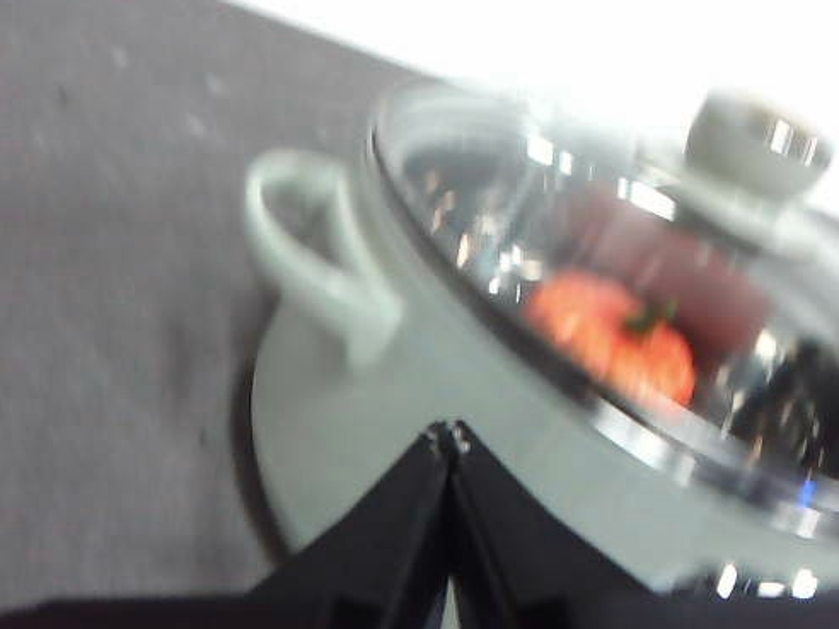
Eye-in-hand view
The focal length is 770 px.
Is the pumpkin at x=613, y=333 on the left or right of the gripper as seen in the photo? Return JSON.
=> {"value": "right"}
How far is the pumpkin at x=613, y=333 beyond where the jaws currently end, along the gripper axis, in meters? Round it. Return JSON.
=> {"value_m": 0.16}
